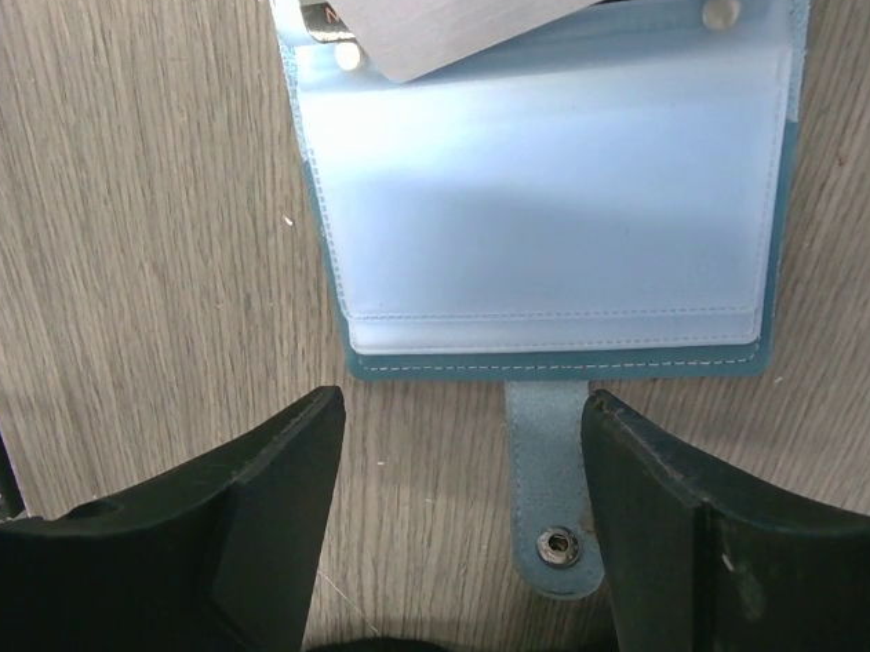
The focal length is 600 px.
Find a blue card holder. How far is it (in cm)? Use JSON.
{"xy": [548, 186], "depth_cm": 12.2}
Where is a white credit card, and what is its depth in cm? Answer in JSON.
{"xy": [418, 28], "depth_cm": 10.7}
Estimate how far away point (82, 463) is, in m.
0.202
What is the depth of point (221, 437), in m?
0.186
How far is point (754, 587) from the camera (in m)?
0.060
